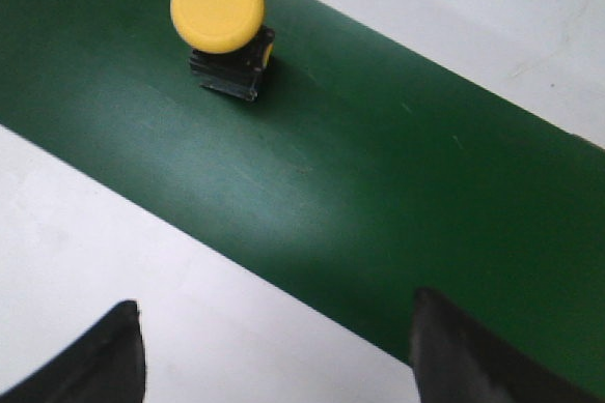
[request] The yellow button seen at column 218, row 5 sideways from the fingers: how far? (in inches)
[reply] Should be 1.0 inches to the left.
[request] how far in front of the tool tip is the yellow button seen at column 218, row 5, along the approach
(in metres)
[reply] Looks like 0.114 metres.
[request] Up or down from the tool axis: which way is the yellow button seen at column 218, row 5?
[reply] Move up.
